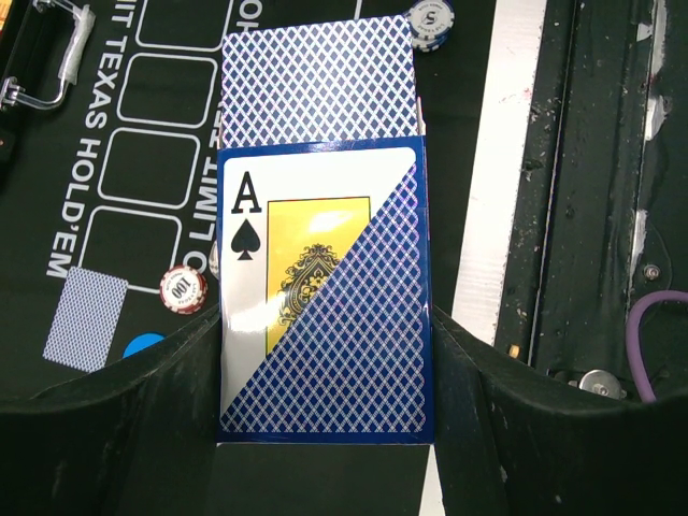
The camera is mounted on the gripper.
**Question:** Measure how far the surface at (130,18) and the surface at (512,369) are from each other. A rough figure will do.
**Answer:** Around 50 cm, point to point.

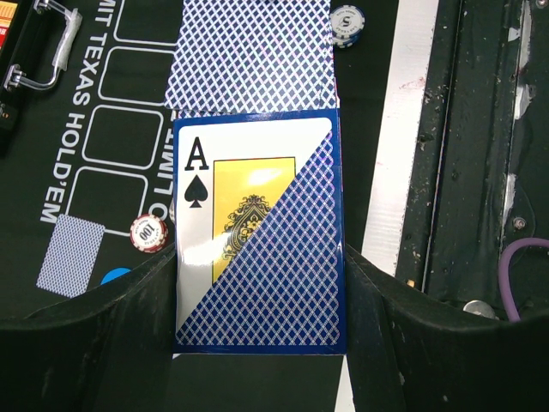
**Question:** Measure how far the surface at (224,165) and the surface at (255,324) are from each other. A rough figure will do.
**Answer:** Around 6 cm, point to point.

